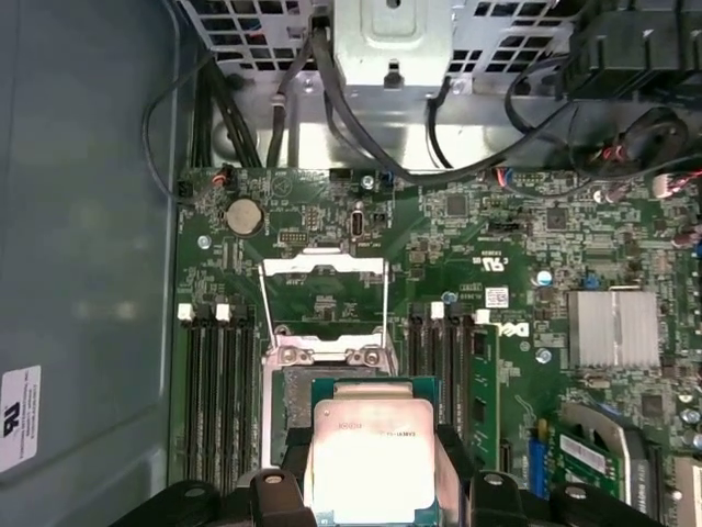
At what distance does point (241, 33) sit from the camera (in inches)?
8.99

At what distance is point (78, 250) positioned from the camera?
0.544 ft

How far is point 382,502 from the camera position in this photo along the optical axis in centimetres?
14.9

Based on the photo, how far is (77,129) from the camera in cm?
16.2

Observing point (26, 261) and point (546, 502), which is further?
point (26, 261)

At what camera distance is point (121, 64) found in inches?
7.61

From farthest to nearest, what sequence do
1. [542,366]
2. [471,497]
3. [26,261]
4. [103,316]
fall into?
[542,366]
[103,316]
[26,261]
[471,497]

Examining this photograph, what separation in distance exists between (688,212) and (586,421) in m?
0.145

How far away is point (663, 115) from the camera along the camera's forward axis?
236 millimetres

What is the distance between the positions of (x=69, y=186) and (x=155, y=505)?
0.397ft

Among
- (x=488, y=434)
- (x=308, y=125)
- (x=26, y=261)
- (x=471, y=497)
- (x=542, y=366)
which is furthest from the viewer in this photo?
(x=308, y=125)

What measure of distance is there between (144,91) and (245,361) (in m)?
0.150

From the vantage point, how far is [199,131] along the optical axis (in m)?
0.271

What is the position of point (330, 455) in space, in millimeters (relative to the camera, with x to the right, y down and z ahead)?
(-6, 65, 150)

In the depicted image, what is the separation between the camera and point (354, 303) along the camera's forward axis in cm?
24.8

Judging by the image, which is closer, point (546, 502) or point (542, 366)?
point (546, 502)

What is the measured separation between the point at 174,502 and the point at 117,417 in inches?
4.67

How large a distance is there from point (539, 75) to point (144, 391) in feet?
0.951

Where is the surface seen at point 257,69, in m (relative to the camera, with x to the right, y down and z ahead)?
(-0.056, -0.121, 0.264)

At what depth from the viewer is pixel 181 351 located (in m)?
0.245

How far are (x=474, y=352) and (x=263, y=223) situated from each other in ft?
0.453

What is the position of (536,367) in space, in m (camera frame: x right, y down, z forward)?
(0.106, 0.056, 0.245)

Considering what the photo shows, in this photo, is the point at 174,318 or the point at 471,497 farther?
the point at 174,318
